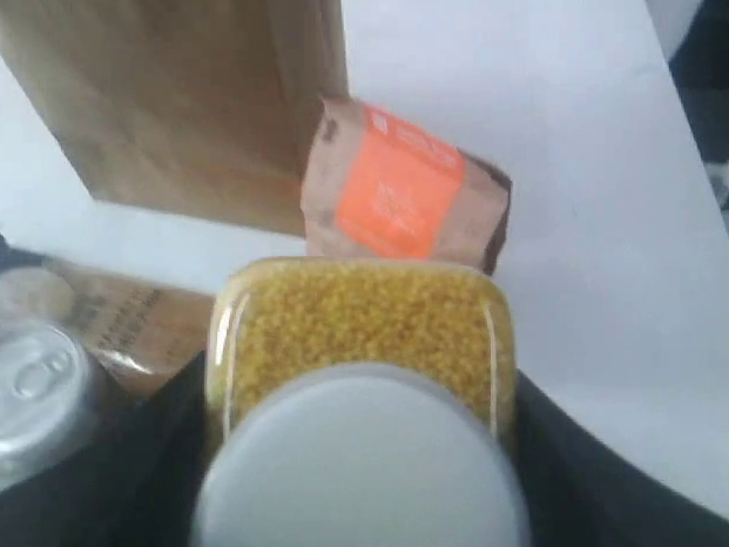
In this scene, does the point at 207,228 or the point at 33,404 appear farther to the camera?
the point at 207,228

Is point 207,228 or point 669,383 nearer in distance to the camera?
point 669,383

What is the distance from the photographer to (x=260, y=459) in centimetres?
7.2

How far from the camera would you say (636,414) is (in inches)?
16.15

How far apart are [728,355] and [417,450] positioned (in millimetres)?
440

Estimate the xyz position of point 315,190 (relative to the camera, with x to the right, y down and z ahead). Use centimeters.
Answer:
(-3.2, -5.4, 37.4)

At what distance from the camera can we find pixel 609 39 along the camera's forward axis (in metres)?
0.623

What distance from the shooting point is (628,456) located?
0.397 metres

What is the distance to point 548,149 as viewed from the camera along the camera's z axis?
54.6 centimetres

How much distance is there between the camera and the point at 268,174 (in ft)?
1.488

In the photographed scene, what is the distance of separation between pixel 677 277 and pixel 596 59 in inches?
10.64

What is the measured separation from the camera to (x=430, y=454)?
71 millimetres

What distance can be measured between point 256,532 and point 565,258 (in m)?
0.456

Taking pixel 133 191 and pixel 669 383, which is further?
pixel 133 191

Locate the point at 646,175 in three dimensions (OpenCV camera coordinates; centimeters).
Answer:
(25.1, -8.8, 52.0)

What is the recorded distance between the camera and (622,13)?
64.7 cm

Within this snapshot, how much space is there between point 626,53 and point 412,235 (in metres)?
0.420
